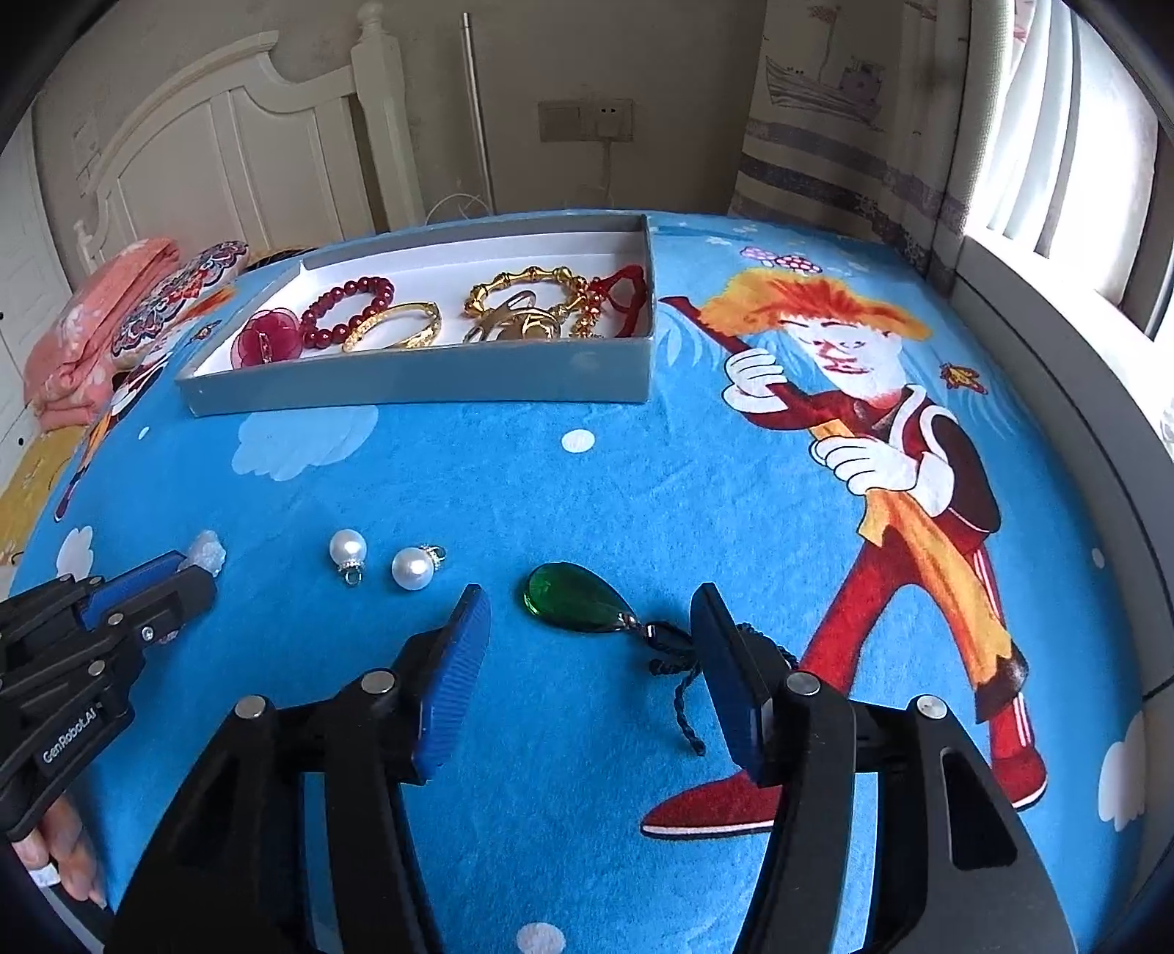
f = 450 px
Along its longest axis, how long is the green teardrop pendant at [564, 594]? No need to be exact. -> Approx. 3 centimetres.
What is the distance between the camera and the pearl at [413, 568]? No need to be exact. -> Approx. 13 centimetres.
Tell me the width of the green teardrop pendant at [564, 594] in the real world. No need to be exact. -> Approx. 2 centimetres.
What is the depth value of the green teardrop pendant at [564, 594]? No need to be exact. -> Approx. 13 centimetres.
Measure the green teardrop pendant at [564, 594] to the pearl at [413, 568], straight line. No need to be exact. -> Approx. 5 centimetres.
